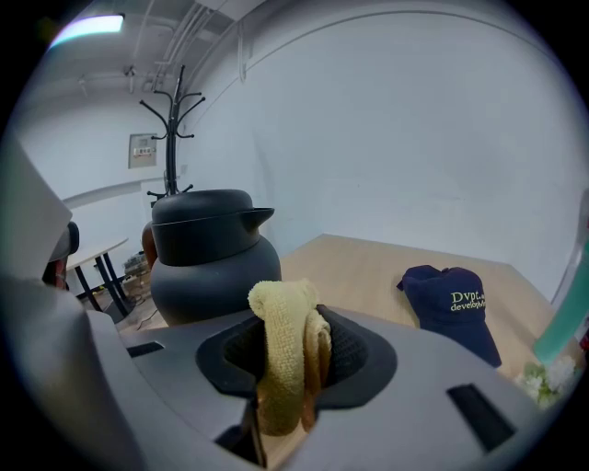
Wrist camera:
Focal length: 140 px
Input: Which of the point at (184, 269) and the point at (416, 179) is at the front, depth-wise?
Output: point at (184, 269)
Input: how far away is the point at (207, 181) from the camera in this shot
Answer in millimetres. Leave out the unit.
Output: 1526
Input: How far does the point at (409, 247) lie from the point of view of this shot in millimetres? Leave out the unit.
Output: 539
